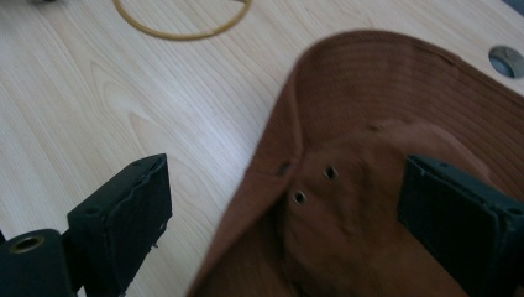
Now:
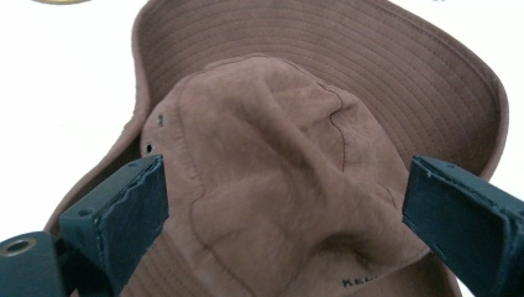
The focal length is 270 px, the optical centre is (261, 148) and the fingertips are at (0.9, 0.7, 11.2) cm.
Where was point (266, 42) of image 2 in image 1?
[375, 101]
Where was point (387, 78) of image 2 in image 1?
[484, 146]
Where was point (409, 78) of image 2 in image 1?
[509, 149]
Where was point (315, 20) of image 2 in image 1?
[422, 86]
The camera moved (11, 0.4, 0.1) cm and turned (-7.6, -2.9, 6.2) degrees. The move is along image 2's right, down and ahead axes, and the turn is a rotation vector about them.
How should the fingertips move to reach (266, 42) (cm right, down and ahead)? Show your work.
Match in image 1: (375, 101)
Lens distortion: small
With the camera's turn undone = (375, 101) rotated by (7.6, 2.9, -6.2) degrees = (388, 48)
Shift in x = 388 - 266 = 122 px
Pixels from centre = 388 - 261 = 127 px
Depth = (focal length · move right - pixels from centre · move ahead) / shift = (270 · 11 - 127 · 0.1) / 122 = (2970 - 12.7) / 122 = 2957.3 / 122 = 24.2 cm
Right of the camera = (x - centre x) · depth / focal length = (266 - 261) · 24.2 / 270 = 0.4 cm
Down from the camera = (y - centre y) · depth / focal length = (42 - 148) · 24.2 / 270 = -9.5 cm
From the fingertips = (right, down, depth) - fingertips = (0.4, -9.5, 24.2) - (0.9, 0.7, 11.2) = (-0.5, -10.2, 13.0) cm
Between the fingers? no
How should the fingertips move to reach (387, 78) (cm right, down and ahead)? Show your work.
Match in image 1: (484, 146)
Lens distortion: small
With the camera's turn undone = (484, 146) rotated by (7.6, 2.9, -6.2) degrees = (508, 83)
Shift in x = 508 - 387 = 121 px
Pixels from centre = 508 - 261 = 247 px
Depth = (focal length · move right - pixels from centre · move ahead) / shift = (270 · 11 - 247 · 0.1) / 121 = (2970 - 24.7) / 121 = 2945.3 / 121 = 24.3 cm
Right of the camera = (x - centre x) · depth / focal length = (387 - 261) · 24.3 / 270 = 11.3 cm
Down from the camera = (y - centre y) · depth / focal length = (78 - 148) · 24.3 / 270 = -6.3 cm
From the fingertips = (right, down, depth) - fingertips = (11.3, -6.3, 24.3) - (0.9, 0.7, 11.2) = (10.4, -7.0, 13.1) cm
Between the fingers? no
